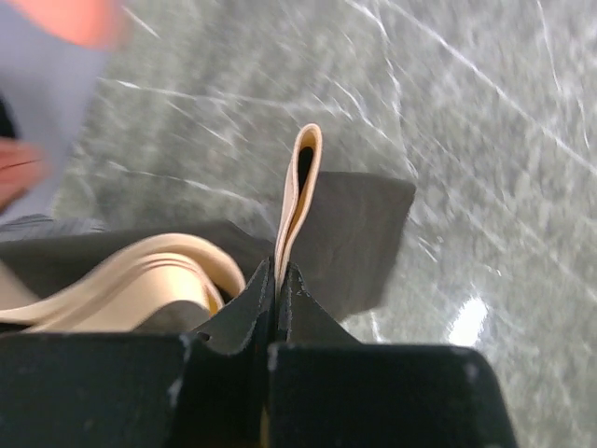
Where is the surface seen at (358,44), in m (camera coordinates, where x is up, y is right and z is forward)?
(0.192, 0.065, 0.382)

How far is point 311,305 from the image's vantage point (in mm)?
98

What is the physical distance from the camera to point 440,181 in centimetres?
36.2

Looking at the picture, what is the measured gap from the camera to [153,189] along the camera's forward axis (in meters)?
0.433

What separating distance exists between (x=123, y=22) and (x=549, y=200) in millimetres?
517

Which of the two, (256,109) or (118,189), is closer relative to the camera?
(256,109)

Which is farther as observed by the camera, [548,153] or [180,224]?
[180,224]

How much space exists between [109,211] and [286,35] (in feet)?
0.968

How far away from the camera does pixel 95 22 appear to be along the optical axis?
0.427 meters

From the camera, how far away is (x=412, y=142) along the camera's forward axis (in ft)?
1.209

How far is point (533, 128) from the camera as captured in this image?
1.130 ft

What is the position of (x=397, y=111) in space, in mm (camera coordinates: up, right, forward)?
(117, 103, 372)

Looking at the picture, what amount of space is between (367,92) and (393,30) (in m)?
0.069

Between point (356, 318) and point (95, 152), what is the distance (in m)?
0.372

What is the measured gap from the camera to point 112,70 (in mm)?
449

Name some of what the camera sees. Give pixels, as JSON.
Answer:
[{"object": "beige waistband", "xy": [302, 178]}]

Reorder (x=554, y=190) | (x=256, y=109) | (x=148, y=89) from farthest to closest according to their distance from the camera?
1. (x=148, y=89)
2. (x=256, y=109)
3. (x=554, y=190)

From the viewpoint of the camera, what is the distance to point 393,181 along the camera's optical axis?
0.372 m
